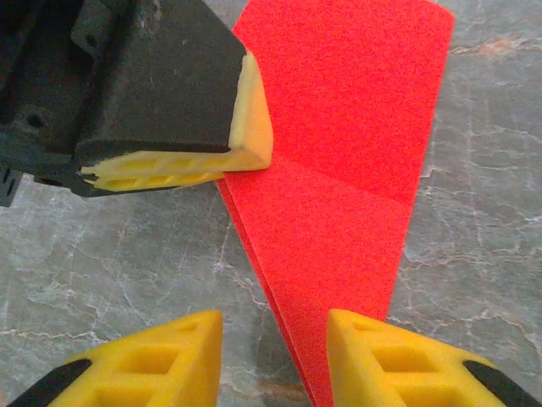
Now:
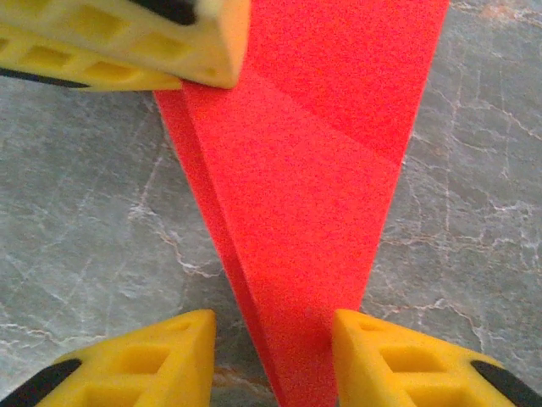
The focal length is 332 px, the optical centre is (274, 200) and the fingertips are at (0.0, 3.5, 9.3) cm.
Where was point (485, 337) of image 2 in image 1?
[540, 342]
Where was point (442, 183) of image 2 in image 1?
[468, 205]
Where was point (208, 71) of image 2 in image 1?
[247, 165]
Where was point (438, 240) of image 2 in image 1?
[473, 256]
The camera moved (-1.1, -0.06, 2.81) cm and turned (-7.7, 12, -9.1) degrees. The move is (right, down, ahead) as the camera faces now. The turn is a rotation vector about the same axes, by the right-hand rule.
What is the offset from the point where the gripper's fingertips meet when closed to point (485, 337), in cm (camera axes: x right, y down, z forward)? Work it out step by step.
In image 1: (540, 342)
Lens distortion: small
Corrected for the turn = (540, 342) rotated by (7.7, -12, 9.1) degrees = (415, 307)
Disparity in x = 415 - 485 = -70 px
Pixels from centre = 415 - 274 = 141 px
Depth = (focal length * move right - pixels from centre * move ahead) / disparity = (332 * (-1.1) - 141 * 2.81) / (-70) = (-365.2 - 396.21) / (-70) = -761.41 / (-70) = 10.9 cm
Right of the camera = (x - centre x) * depth / focal length = (485 - 274) * 10.9 / 332 = 6.9 cm
Down from the camera = (y - centre y) * depth / focal length = (337 - 200) * 10.9 / 332 = 4.5 cm
Offset = (right, down, depth) - fingertips = (6.9, 4.5, 10.9) - (0.0, 3.5, 9.3) = (6.9, 1.0, 1.6) cm
Between the fingers? no
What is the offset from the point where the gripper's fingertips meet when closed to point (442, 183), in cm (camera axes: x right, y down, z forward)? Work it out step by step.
In image 1: (468, 205)
Lens distortion: small
Corrected for the turn = (468, 205) rotated by (7.7, -12, 9.1) degrees = (385, 185)
Disparity in x = 385 - 442 = -57 px
Pixels from centre = 385 - 274 = 111 px
Depth = (focal length * move right - pixels from centre * move ahead) / disparity = (332 * (-1.1) - 111 * 2.81) / (-57) = (-365.2 - 311.91) / (-57) = -677.11 / (-57) = 11.9 cm
Right of the camera = (x - centre x) * depth / focal length = (442 - 274) * 11.9 / 332 = 6.0 cm
Down from the camera = (y - centre y) * depth / focal length = (183 - 200) * 11.9 / 332 = -0.6 cm
Offset = (right, down, depth) - fingertips = (6.0, -0.6, 11.9) - (0.0, 3.5, 9.3) = (6.0, -4.1, 2.6) cm
Between the fingers? no
